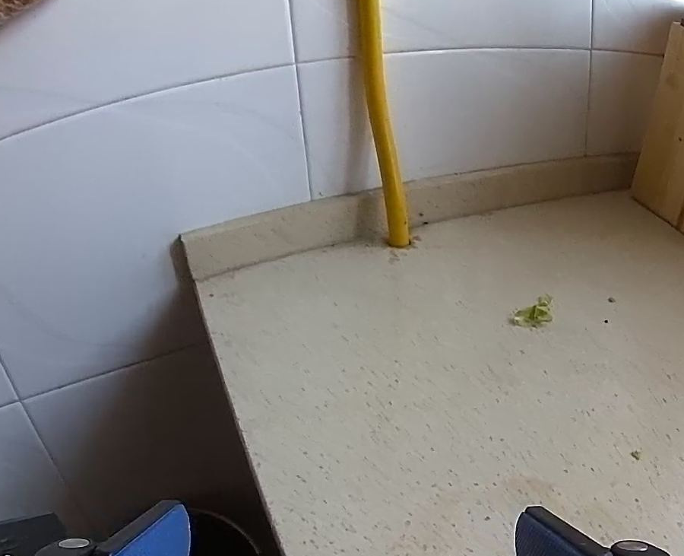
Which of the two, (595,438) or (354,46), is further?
(354,46)

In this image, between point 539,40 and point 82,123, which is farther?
point 539,40

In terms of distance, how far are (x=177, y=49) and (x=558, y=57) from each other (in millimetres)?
378

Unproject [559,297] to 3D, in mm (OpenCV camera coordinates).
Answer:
(169, 11, 428)

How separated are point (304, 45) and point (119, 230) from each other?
0.225m

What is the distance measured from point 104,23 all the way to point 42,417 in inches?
14.97

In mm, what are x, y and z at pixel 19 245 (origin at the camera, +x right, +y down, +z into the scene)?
(-280, -40, 450)

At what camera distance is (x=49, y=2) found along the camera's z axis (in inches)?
14.93

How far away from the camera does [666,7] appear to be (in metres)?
0.567

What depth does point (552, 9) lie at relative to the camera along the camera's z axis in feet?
1.731

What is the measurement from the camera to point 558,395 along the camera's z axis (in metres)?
0.329

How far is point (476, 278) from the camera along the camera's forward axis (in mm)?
463

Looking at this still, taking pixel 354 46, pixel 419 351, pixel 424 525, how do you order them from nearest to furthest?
1. pixel 424 525
2. pixel 419 351
3. pixel 354 46

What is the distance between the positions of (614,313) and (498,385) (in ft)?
0.433

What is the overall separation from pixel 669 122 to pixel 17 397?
2.348 feet

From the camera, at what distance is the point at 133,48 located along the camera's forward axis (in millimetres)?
423

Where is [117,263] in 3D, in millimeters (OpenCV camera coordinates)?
(-200, -19, 492)

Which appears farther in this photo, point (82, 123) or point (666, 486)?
point (82, 123)

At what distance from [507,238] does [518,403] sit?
9.18 inches

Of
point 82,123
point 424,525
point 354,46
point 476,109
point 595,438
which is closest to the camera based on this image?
point 424,525

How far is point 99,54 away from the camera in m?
0.414

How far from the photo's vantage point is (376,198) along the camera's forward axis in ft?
1.780

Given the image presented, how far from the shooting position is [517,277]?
0.460 metres
